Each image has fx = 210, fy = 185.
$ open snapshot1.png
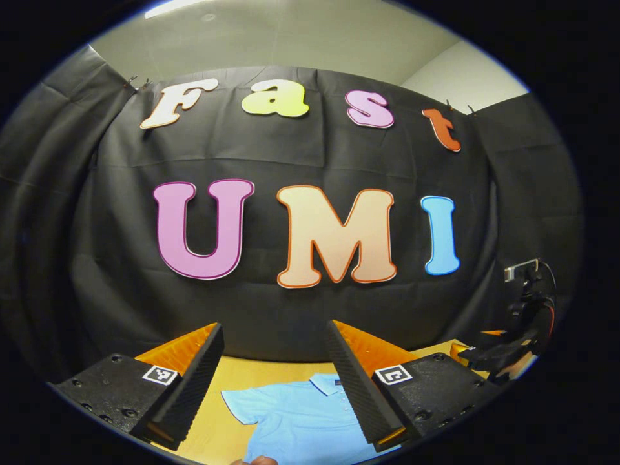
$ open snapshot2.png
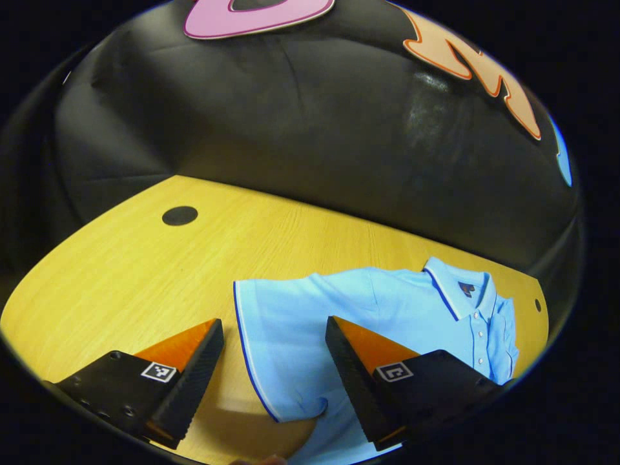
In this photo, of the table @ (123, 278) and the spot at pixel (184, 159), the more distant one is the spot at pixel (184, 159).
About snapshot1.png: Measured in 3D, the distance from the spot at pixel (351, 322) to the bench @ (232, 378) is 39.7 centimeters.
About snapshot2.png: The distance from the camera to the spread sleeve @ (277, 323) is 14.8 centimeters.
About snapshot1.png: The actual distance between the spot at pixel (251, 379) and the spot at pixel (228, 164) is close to 73.4 centimeters.
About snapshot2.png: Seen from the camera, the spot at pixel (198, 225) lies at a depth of 23.7 centimeters.
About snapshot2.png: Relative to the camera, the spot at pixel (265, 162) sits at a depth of 30.6 centimeters.
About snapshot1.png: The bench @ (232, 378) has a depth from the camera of 41.8 centimeters.
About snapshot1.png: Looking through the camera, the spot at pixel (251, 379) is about 43.1 centimeters away.
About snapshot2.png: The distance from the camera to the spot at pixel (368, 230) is 30.9 centimeters.
